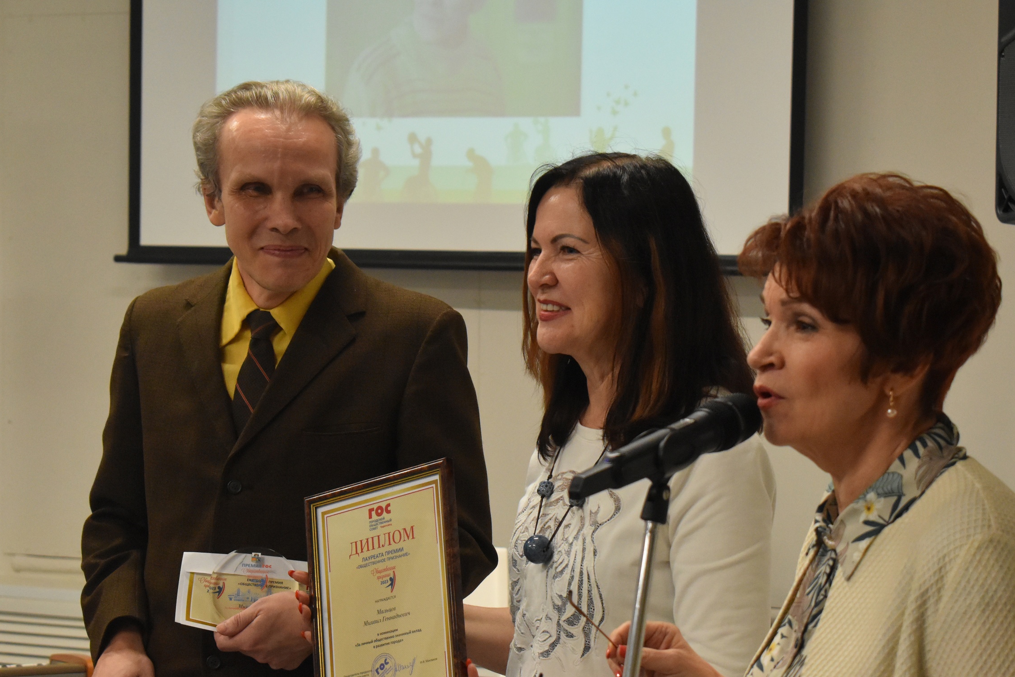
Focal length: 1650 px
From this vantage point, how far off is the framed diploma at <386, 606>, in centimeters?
189.4cm
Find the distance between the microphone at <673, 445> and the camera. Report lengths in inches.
58.1in
